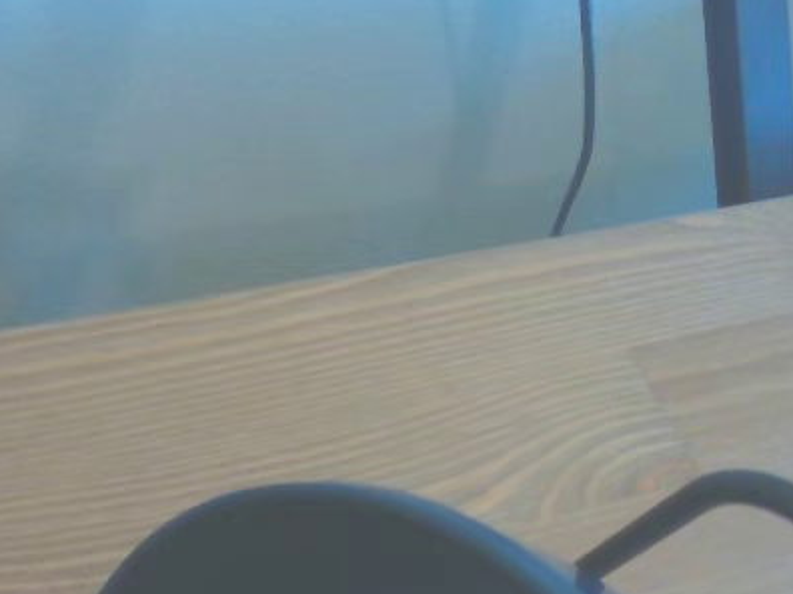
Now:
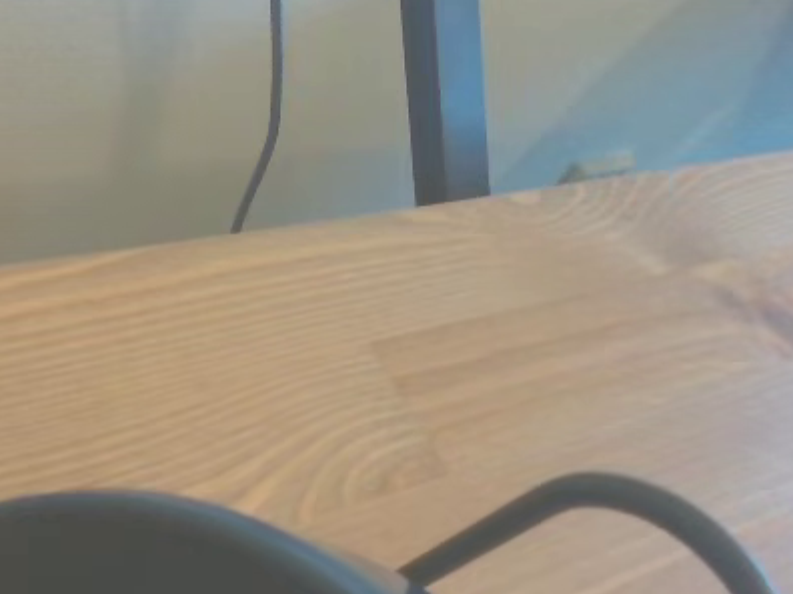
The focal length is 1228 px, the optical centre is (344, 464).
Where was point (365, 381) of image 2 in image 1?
[621, 385]
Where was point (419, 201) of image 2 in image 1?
[718, 204]
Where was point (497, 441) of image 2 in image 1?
[763, 447]
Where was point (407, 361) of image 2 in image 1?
[668, 366]
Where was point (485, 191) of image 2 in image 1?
[791, 191]
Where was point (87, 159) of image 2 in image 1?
[416, 181]
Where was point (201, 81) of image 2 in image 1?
[527, 99]
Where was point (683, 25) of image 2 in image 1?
out of view
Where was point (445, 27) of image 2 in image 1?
[749, 27]
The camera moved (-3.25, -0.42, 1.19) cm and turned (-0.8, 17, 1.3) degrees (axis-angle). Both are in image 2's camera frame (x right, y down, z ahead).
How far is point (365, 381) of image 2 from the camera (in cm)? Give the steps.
In image 1: (621, 385)
Lens distortion: small
Corrected for the turn = (621, 385) rotated by (0.8, -17, -1.3) degrees = (250, 368)
Parallax in x = 250 − 365 = -115 px
Pixels from centre = 250 − 344 = -94 px
Depth = (focal length × move right − pixels from centre × move ahead) / parallax = (1228 × (-3.25) − (-94) × 1.19) / (-115) = (-3991 − (-111.86)) / (-115) = -3879.14 / (-115) = 33.7 cm
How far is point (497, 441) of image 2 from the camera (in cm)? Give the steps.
In image 1: (763, 447)
Lens distortion: small
Corrected for the turn = (763, 447) rotated by (0.8, -17, -1.3) degrees = (383, 426)
Parallax in x = 383 − 497 = -114 px
Pixels from centre = 383 − 344 = 39 px
Depth = (focal length × move right − pixels from centre × move ahead) / parallax = (1228 × (-3.25) − 39 × 1.19) / (-114) = (-3991 − 46.41) / (-114) = -4037.41 / (-114) = 35.4 cm
